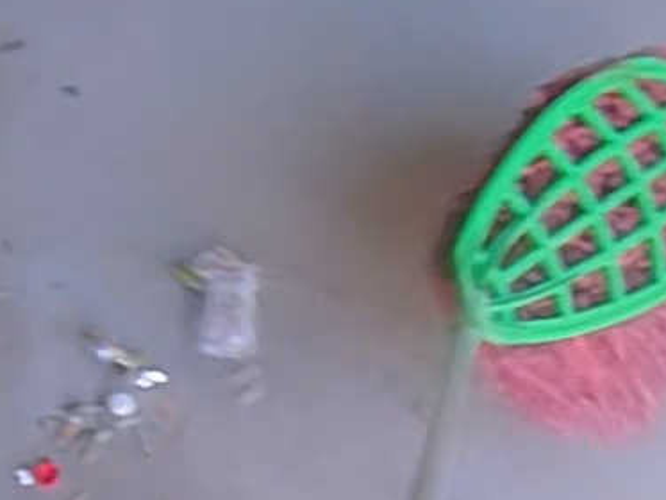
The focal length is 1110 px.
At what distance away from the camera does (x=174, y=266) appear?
1723mm

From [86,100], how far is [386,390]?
82.5 cm

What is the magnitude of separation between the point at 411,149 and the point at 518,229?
2.664 ft

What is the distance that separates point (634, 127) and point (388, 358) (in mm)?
472

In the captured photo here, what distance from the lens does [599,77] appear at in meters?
1.410

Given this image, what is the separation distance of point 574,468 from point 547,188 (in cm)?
43.8

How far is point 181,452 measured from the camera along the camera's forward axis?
61.41 inches

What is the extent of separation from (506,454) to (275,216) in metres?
0.678

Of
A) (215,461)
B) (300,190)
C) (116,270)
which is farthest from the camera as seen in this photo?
(300,190)

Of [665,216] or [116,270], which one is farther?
[116,270]

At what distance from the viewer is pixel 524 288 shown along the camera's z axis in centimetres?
131.3

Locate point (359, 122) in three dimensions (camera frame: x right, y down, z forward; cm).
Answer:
(5.2, -25.0, 218.4)

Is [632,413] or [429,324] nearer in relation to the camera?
[632,413]

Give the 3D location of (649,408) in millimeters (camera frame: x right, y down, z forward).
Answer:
(398, 199, 1428)

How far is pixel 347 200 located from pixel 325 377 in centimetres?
51.5

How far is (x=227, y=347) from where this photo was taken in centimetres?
164.8

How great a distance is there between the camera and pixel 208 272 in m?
1.714

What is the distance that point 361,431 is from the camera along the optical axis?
1563 millimetres

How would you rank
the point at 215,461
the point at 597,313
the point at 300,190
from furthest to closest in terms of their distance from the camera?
the point at 300,190, the point at 215,461, the point at 597,313

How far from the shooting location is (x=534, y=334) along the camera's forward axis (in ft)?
4.285

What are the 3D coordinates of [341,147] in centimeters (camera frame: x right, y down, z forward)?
(1.6, -19.7, 214.2)

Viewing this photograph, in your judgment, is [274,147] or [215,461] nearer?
[215,461]

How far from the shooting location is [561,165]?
1.378 m
